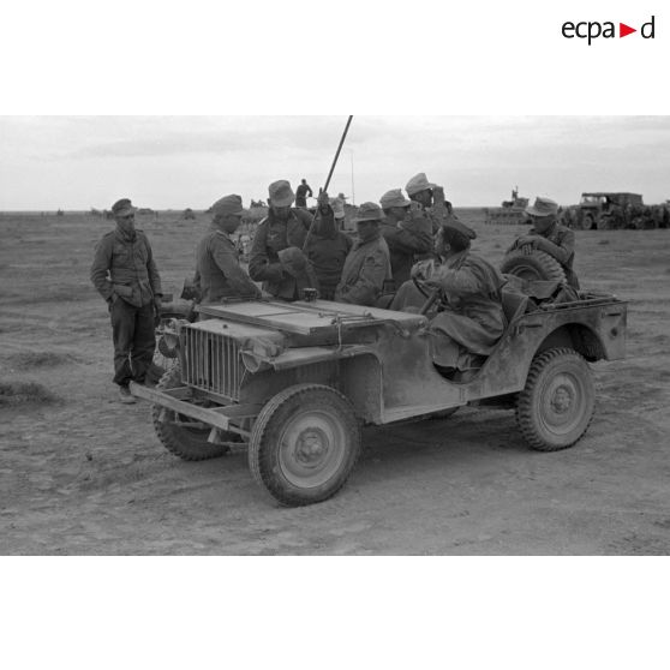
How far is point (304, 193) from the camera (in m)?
8.078
